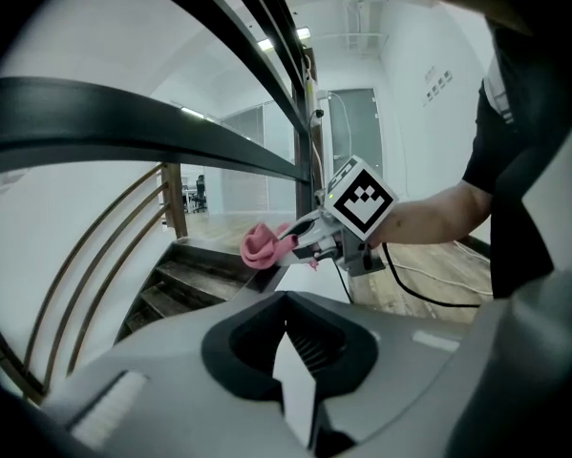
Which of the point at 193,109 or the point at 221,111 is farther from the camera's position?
the point at 221,111

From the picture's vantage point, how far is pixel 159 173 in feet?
3.335

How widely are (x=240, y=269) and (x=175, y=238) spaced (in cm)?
81.9

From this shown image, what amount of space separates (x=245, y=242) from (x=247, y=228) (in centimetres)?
136.5

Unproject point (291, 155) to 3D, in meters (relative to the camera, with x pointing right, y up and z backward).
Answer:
(0.105, 1.329, -2.391)

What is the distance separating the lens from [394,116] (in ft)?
5.083

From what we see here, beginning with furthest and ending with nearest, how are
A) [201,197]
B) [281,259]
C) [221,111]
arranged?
[201,197], [221,111], [281,259]

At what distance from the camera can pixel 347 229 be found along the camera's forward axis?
0.532ft

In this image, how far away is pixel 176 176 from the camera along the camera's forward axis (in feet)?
3.587

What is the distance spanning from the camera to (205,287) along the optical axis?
75.2cm

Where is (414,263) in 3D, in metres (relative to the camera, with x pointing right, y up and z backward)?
(0.687, -0.192, -0.610)

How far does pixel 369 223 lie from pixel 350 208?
2.7 centimetres

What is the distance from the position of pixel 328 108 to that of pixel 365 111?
0.632m

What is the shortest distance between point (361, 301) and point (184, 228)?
4.948ft

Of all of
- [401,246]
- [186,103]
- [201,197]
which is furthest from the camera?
[201,197]

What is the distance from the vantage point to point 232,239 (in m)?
1.168

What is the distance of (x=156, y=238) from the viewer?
101.5cm

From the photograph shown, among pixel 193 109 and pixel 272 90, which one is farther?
pixel 193 109

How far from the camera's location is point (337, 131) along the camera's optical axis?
204.6cm

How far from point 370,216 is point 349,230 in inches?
1.16

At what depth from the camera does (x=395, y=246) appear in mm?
851

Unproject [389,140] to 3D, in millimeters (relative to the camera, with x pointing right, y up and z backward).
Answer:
(1613, 1363, -1733)

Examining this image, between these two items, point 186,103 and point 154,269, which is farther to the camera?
point 186,103
